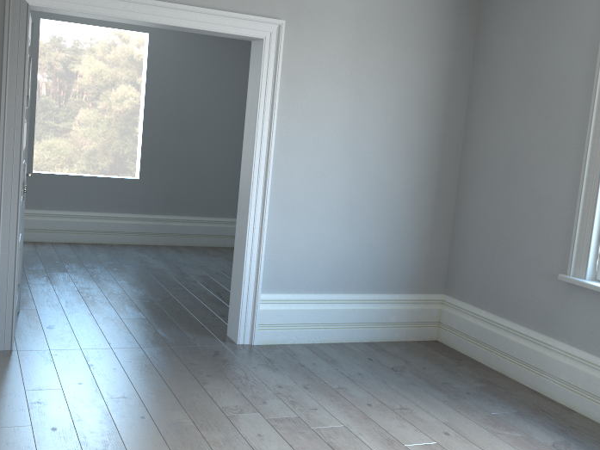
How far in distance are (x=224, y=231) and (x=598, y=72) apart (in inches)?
221

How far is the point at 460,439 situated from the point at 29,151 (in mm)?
6121

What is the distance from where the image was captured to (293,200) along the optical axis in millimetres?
5274

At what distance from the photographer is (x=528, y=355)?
494 cm

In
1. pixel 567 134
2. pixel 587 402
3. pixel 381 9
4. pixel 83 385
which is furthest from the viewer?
pixel 381 9

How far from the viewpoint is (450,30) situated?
5.57 metres

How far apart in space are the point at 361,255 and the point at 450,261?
0.75 metres

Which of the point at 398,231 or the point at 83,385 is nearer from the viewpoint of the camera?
the point at 83,385

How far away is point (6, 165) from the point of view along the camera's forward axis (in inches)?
177

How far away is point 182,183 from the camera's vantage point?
9083 mm

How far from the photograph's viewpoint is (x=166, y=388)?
4.25m

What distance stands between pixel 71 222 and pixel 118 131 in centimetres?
275

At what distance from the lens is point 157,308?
6.02m

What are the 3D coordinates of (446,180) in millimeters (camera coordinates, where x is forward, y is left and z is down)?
(5745, -1098, -336)

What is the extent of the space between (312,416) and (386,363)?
1.21m

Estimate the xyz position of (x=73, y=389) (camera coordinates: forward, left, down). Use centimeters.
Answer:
(410, 122, 89)

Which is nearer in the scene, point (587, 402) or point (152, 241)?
point (587, 402)

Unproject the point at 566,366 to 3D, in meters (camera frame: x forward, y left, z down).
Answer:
(4.63, -1.61, 0.85)

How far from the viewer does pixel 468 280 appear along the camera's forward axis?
5.62 meters

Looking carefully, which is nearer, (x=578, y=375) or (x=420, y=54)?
(x=578, y=375)

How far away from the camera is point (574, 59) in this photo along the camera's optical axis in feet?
15.5

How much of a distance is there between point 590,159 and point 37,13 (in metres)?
6.10

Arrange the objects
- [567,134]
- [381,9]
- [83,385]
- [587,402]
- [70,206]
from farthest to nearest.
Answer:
[70,206]
[381,9]
[567,134]
[587,402]
[83,385]
